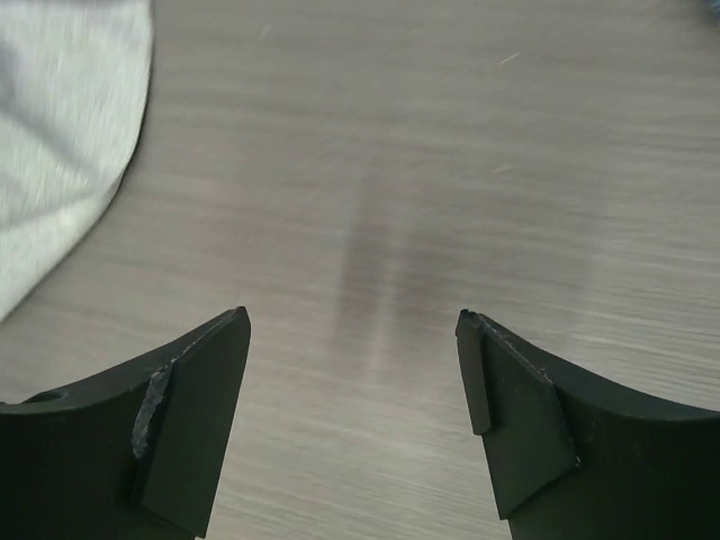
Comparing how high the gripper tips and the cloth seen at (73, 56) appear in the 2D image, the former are lower.
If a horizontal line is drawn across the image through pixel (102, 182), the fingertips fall below it.
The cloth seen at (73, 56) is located 31.1 centimetres from the end effector's fingertips.
